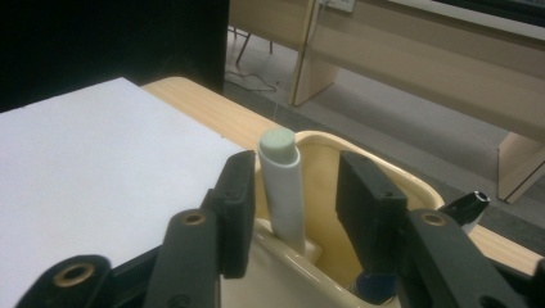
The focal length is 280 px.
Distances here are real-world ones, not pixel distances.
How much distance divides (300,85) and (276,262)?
5.332 ft

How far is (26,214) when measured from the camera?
0.714 feet

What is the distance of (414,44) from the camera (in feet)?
4.103

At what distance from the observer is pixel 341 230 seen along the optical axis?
186 millimetres

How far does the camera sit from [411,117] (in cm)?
190.3

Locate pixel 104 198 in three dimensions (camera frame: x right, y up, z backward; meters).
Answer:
(-0.145, -0.038, -0.240)

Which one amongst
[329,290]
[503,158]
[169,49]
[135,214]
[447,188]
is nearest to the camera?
[329,290]

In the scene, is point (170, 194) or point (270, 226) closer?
point (270, 226)

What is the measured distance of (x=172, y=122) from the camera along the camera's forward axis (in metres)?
0.337

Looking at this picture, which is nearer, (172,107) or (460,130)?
(172,107)

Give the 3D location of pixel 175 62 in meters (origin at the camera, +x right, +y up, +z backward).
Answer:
(-0.449, 0.427, -1.294)

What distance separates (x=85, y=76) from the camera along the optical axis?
998 mm

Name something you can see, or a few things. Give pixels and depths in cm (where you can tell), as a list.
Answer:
- cup (319,173): 17.2 cm
- black-tipped pen (472,205)
- white marker (283,184): 8.5 cm

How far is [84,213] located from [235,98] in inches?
62.54

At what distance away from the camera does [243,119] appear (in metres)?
0.394

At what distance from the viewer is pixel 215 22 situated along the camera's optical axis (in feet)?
3.595

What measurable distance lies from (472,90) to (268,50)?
1.635m

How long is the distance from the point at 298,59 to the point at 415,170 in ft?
2.852
